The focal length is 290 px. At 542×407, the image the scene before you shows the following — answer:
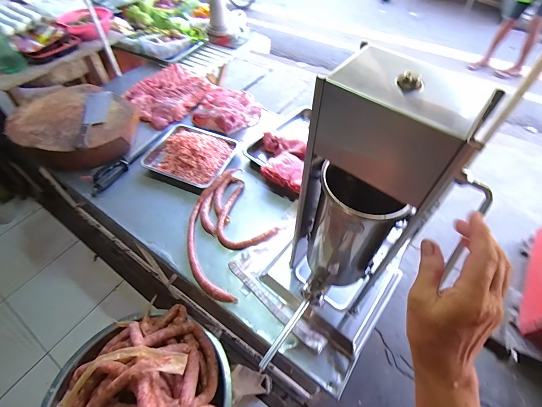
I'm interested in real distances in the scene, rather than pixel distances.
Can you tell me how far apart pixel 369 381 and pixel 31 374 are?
139.0cm

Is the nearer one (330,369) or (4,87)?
(330,369)

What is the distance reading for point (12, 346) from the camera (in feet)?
4.244

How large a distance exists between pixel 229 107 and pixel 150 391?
93.3 cm

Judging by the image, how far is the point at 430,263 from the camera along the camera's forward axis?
28.9 cm

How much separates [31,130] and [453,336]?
51.92 inches

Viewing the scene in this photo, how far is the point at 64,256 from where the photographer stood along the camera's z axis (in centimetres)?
155.7

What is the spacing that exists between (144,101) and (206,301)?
112.5 cm

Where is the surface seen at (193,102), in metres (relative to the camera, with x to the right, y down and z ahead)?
(-0.341, -0.446, 1.258)

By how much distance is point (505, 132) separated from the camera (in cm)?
217.2

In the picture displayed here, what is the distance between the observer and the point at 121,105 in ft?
3.592

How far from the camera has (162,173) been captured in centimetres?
102.3

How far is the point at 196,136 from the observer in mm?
1045

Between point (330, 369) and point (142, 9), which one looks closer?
point (330, 369)

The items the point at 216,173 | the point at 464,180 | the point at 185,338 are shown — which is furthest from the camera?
the point at 216,173

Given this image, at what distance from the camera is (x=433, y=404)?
0.935 ft

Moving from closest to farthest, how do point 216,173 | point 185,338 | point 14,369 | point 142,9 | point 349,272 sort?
1. point 349,272
2. point 185,338
3. point 216,173
4. point 14,369
5. point 142,9

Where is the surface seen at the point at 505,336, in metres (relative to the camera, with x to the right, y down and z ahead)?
(0.994, 0.558, 1.256)

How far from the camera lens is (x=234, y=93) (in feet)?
4.091

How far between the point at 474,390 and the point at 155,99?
1.329 metres

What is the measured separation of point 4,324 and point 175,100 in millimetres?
1180

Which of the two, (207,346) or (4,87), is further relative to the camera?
(4,87)

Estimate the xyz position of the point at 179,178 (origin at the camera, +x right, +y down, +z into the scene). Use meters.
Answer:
(-0.315, -0.092, 1.008)
